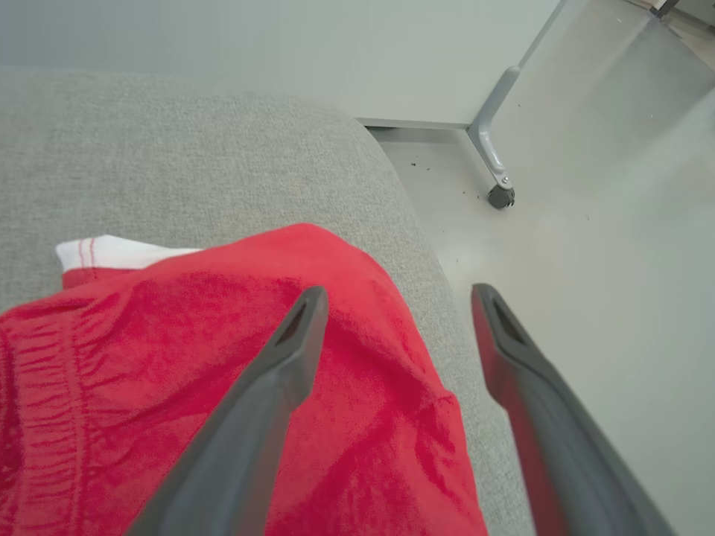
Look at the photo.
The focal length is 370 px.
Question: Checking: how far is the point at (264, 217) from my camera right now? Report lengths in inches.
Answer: approx. 8.8 inches

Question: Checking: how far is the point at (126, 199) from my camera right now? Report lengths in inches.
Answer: approx. 8.0 inches

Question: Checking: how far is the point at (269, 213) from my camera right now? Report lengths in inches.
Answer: approx. 8.9 inches

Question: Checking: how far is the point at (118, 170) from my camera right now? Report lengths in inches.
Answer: approx. 8.3 inches

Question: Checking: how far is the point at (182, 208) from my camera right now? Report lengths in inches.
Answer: approx. 8.3 inches

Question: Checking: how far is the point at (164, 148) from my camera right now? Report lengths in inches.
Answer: approx. 9.0 inches

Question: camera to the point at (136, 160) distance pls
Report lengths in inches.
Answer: approx. 8.6 inches

